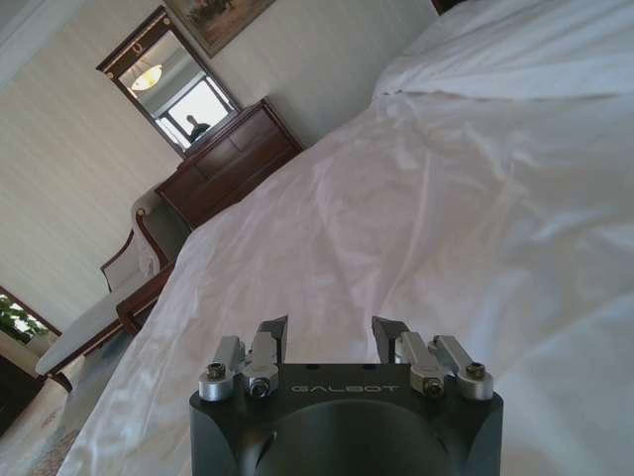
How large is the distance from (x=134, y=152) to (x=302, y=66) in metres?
1.651

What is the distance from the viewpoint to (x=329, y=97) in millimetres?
3353

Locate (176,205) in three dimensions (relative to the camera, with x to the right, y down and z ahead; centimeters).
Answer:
(-110.3, -28.8, 315.3)

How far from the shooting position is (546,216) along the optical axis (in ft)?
1.325

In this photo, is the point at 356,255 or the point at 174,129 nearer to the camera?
the point at 356,255

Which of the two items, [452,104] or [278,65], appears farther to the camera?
[278,65]

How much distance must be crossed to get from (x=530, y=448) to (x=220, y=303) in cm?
66.8

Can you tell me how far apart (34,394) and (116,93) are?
3.424 meters

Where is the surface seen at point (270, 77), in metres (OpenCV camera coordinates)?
(-0.351, -1.377, 3.264)

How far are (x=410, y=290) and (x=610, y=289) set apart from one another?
7.88 inches

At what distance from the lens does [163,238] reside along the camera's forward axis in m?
3.135

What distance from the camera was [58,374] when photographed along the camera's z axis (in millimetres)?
3456

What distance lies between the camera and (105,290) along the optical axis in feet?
12.848

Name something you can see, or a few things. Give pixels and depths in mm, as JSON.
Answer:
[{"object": "wrinkled duvet", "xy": [416, 208], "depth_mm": 614}, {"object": "dresser", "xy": [233, 164], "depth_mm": 3063}]

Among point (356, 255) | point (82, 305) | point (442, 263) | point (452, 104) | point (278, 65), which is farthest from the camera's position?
point (82, 305)

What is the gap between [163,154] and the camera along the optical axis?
3450 mm

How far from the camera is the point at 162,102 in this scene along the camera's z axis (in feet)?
10.683

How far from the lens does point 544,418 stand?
10.42 inches
